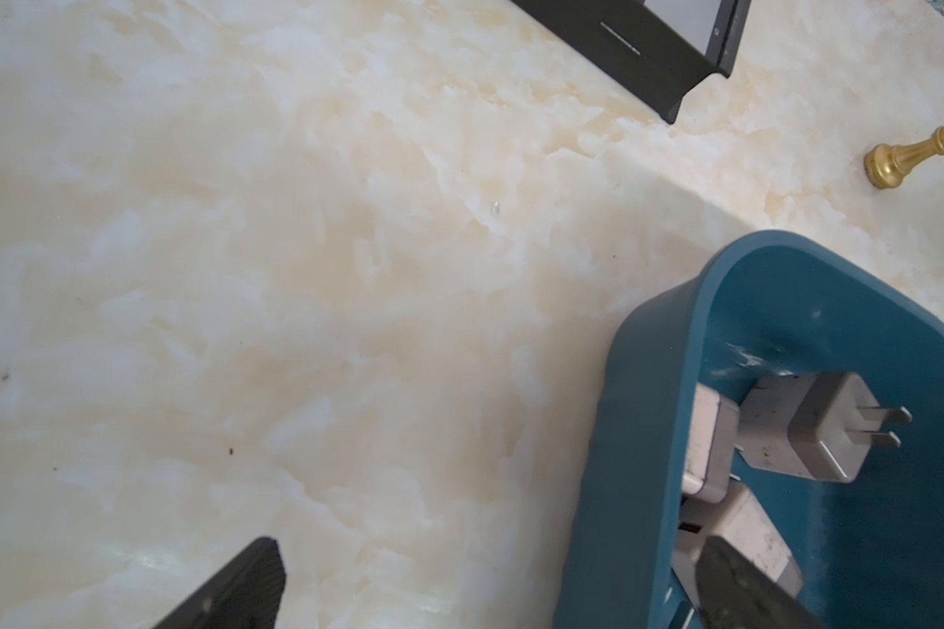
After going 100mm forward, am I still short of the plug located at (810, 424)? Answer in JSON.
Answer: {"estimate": false}
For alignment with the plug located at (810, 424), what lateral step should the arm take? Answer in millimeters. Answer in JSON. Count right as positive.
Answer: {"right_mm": 120}
